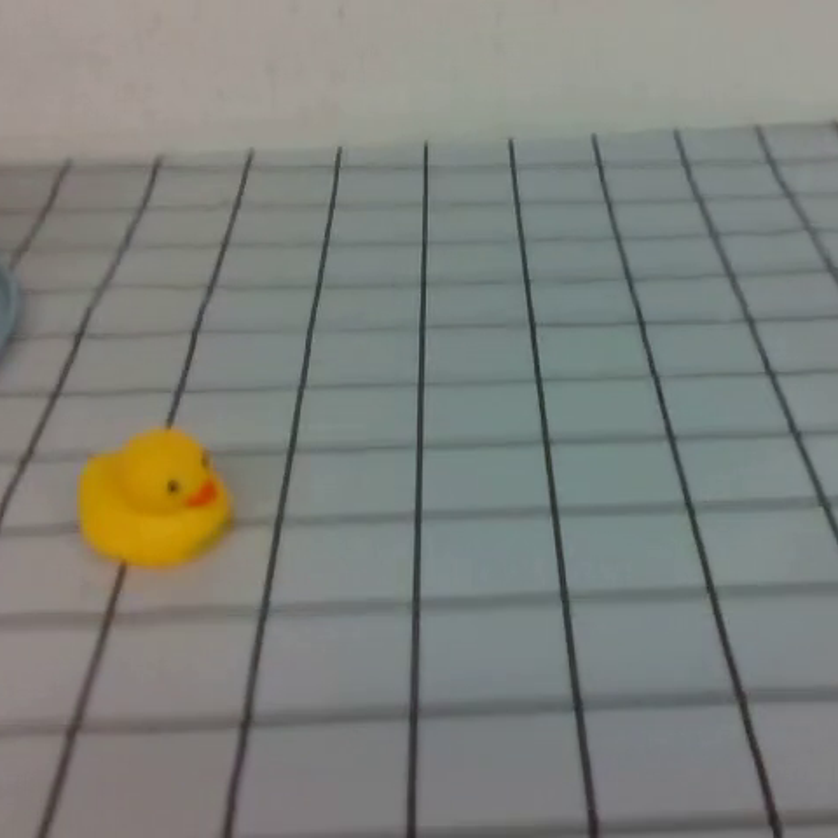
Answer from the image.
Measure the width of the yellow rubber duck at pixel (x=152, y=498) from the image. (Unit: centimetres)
approximately 3.9 centimetres
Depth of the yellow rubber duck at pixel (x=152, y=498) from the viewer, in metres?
approximately 0.281 metres
